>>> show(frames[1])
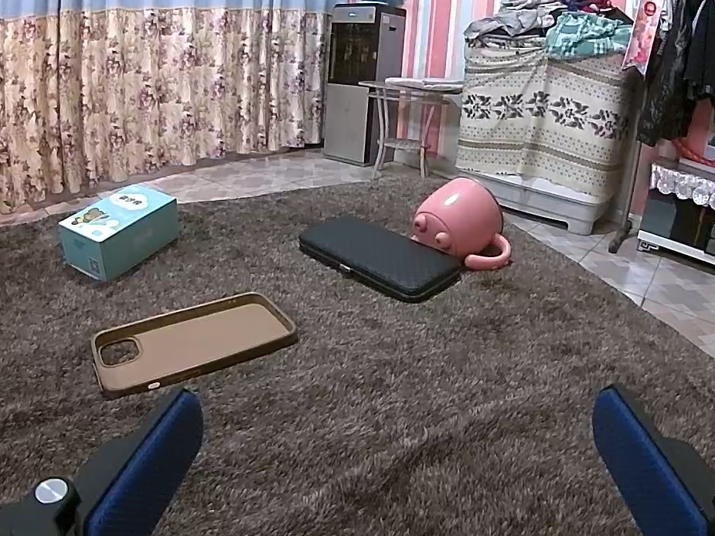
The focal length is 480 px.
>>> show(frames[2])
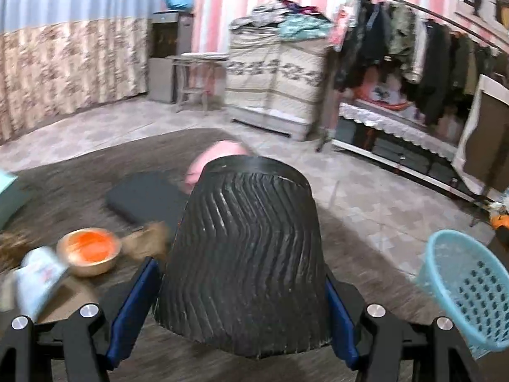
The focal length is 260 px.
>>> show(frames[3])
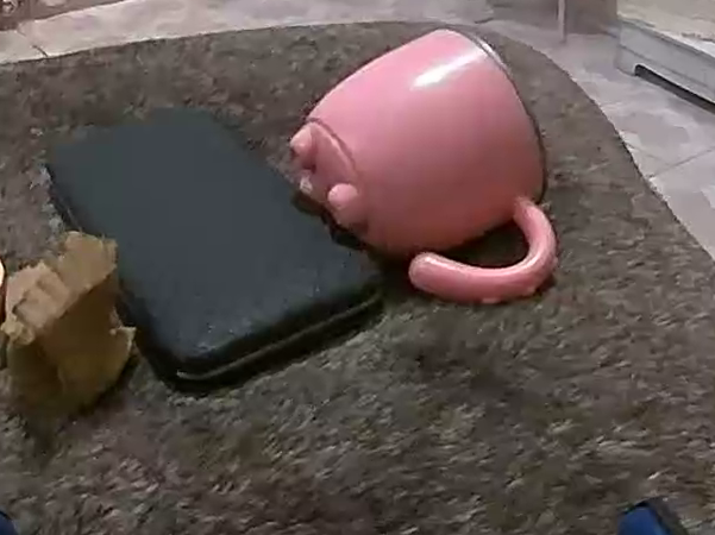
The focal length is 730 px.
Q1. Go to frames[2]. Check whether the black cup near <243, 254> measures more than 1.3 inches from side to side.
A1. Yes.

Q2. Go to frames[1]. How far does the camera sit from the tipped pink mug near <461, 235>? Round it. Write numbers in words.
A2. Eighteen inches.

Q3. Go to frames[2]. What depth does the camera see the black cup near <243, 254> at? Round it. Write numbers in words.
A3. Four inches.

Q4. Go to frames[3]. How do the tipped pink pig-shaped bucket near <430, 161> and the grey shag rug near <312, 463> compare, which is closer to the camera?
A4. The grey shag rug.

